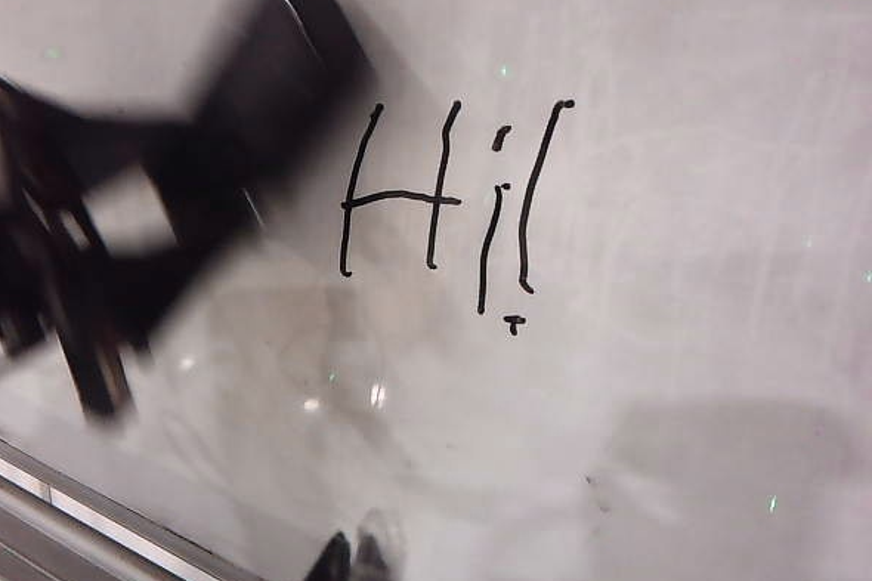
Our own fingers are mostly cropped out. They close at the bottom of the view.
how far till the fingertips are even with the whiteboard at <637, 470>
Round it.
13 cm
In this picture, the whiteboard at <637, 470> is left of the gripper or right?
right
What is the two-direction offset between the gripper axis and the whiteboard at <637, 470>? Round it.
10 cm right and 12 cm down
